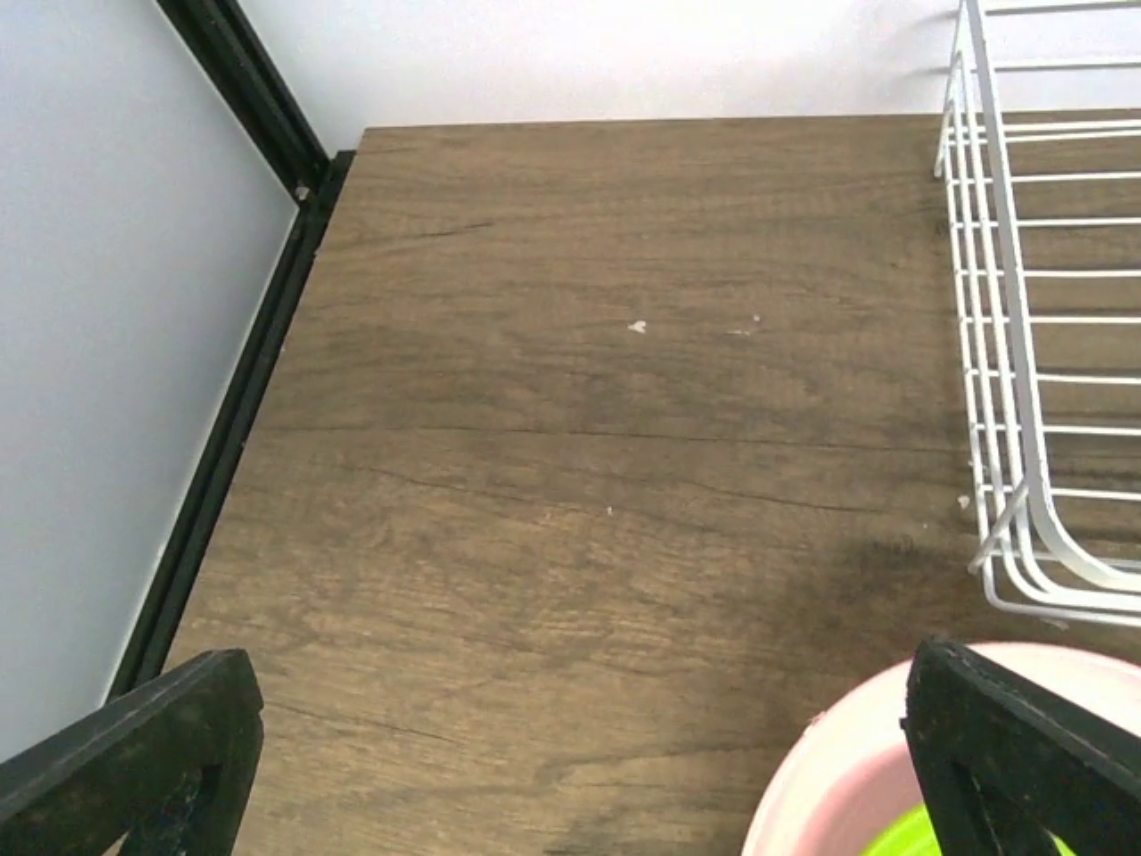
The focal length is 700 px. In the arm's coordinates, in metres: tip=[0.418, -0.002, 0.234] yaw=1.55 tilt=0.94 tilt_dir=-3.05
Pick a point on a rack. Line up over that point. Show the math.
Rack: pixel (1047, 280)
Going straight down, the gripper lands at: (661, 771)
Offset right in the picture ≈ 0.214 m
Offset up in the picture ≈ 0.227 m
Picture right, in the arm's axes = (cos(yaw), sin(yaw)) = (cos(1.55), sin(1.55)) = (0.021, 1.000)
Picture up, in the arm's axes = (-sin(yaw), cos(yaw)) = (-1.000, 0.021)
Move = offset right × picture right + offset up × picture up = 0.214 × (0.021, 1.000) + 0.227 × (-1.000, 0.021) = (-0.223, 0.219) m
Target = tip + move = (0.418, -0.002) + (-0.223, 0.219) = (0.195, 0.217) m
Length of the move = √((-0.223)² + 0.219²) = 0.313 m
Lined up before the move (within 0.02 m)? 0.313 ≥ 0.02, so no
